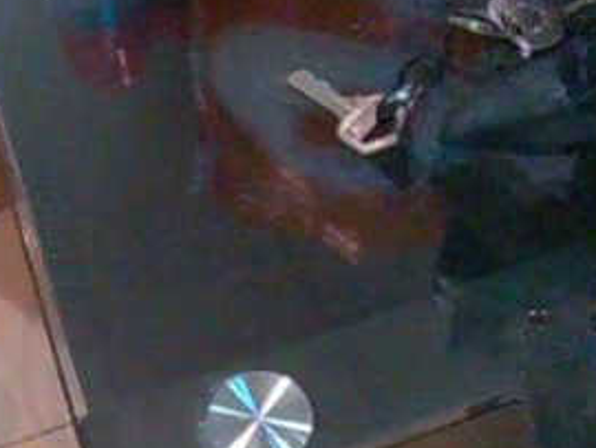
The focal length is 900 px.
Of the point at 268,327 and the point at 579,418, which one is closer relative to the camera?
the point at 579,418

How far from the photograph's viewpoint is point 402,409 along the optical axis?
25.5cm

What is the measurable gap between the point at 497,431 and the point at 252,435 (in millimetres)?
78

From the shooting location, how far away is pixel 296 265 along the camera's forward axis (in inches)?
11.02

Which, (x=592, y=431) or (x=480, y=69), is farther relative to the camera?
(x=480, y=69)

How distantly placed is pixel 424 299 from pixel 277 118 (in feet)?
0.269

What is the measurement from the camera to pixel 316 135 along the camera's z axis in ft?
0.997

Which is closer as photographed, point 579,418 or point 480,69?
point 579,418

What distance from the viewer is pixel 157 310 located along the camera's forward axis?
269 millimetres

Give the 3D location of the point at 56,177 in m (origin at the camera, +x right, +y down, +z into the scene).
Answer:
(-0.082, -0.015, 0.296)

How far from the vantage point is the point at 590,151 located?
0.295 metres

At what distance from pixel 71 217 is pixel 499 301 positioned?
13.5 cm

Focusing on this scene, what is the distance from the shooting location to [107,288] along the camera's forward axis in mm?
272

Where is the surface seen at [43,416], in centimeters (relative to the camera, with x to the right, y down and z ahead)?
(-24.6, 18.7, 83.1)

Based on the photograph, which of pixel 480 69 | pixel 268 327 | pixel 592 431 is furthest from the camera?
pixel 480 69

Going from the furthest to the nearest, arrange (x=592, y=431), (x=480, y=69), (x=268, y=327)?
(x=480, y=69) → (x=268, y=327) → (x=592, y=431)

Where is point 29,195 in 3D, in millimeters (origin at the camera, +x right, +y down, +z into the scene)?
(-90, -9, 290)

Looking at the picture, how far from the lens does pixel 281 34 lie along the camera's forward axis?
1.084 feet

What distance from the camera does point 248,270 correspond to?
0.915ft

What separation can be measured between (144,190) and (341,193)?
64 millimetres

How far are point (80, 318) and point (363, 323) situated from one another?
85 millimetres

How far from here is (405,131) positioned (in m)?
0.298
